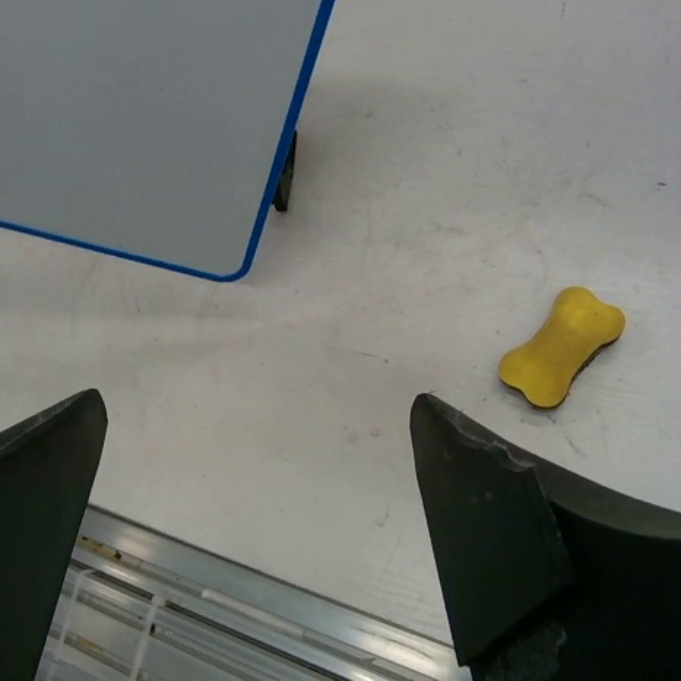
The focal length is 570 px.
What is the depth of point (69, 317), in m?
0.495
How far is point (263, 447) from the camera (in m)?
0.399
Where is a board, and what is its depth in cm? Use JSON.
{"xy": [76, 113], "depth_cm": 29.4}
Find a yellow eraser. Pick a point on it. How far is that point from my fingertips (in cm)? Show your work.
Where the fingertips would meet: pixel (256, 403), depth ≈ 14.9 cm
Yellow eraser: pixel (561, 348), depth ≈ 33.0 cm
Ahead = object depth − fingertip depth = 33.0 − 14.9 = 18.1 cm
Right of the fingertips ≈ 16.9 cm
Down from the fingertips ≈ -1.1 cm
Total distance = √(ahead² + right² + down²) = √(18.1² + 16.9² + (-1.1)²) = 24.8 cm
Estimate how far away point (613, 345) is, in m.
0.337
